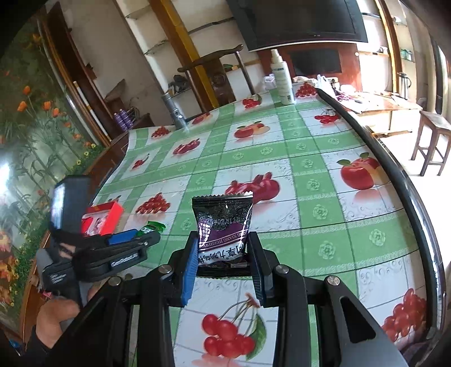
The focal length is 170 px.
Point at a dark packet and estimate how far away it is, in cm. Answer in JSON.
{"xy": [223, 217], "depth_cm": 11.8}
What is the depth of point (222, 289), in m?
0.17
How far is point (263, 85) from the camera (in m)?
1.27
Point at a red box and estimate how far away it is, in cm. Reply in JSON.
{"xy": [101, 219], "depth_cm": 32.7}
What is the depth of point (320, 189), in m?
0.21
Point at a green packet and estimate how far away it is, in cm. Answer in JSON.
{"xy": [152, 226], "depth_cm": 26.1}
